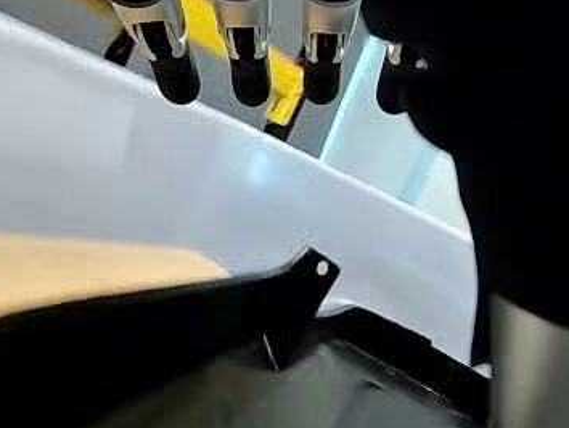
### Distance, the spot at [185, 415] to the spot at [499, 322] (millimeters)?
distance from the spot at [185, 415] to the spot at [499, 322] is roughly 163 mm

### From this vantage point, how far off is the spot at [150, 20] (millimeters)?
The camera sees the spot at [150, 20] at a depth of 158 mm.

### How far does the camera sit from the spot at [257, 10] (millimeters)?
The camera sees the spot at [257, 10] at a depth of 174 mm.

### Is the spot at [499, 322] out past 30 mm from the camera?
Yes

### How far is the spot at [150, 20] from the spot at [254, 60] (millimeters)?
The actual distance between the spot at [150, 20] and the spot at [254, 60] is close to 46 mm.

